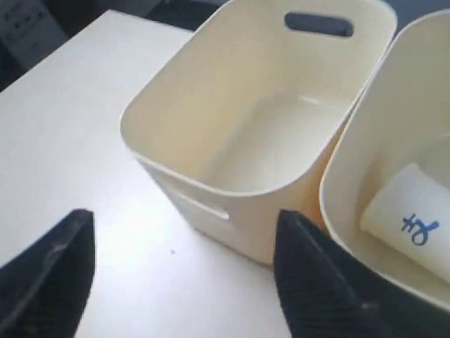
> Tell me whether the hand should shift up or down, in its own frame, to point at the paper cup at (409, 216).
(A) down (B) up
A
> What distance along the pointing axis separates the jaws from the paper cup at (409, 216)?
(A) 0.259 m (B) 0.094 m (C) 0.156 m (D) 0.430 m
C
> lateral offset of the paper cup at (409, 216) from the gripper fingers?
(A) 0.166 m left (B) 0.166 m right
B
